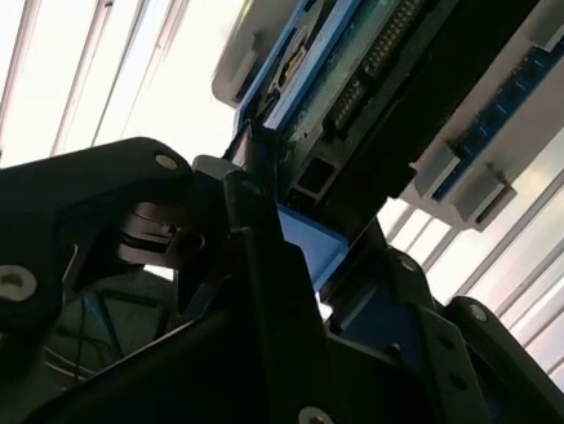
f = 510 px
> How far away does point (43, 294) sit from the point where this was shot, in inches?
Around 2.8 in.
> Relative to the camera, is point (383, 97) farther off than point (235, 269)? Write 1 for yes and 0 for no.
1
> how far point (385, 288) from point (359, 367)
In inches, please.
Around 1.3 in.
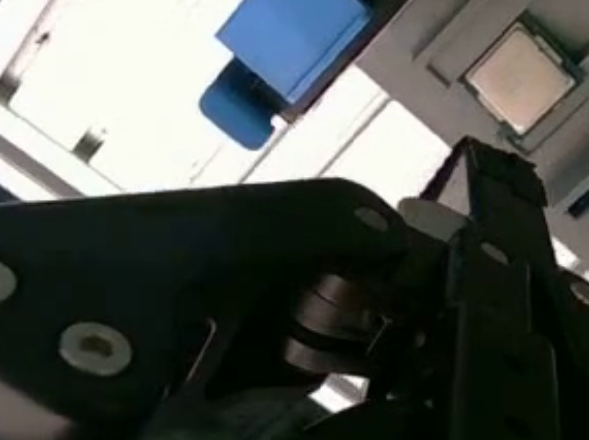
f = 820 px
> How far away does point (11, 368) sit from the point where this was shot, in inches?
Around 3.1 in.
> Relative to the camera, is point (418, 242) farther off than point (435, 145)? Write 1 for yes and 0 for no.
0
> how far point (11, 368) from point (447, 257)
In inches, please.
Around 2.6 in.
